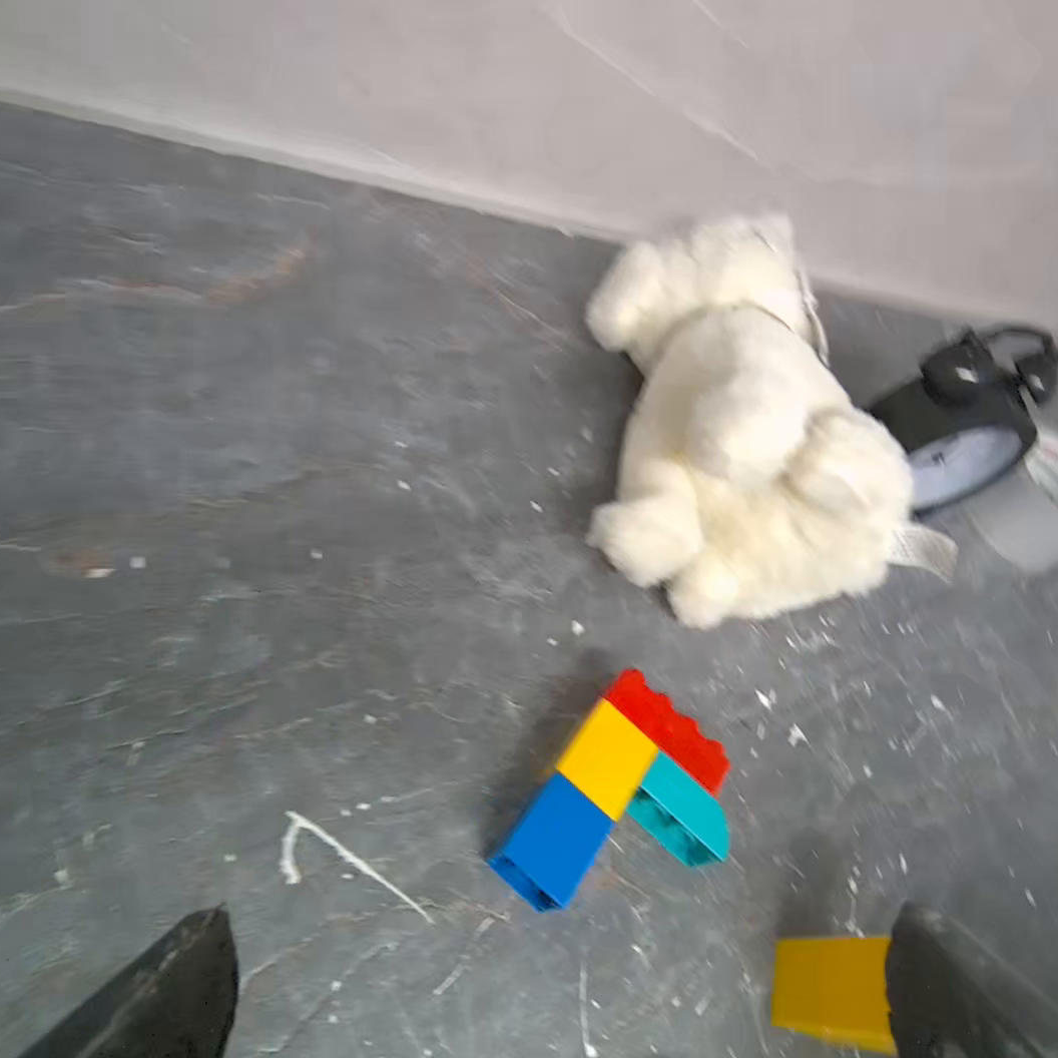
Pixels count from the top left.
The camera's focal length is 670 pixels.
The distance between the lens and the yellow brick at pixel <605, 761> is 29.0 centimetres.
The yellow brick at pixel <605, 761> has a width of 3.4 centimetres.
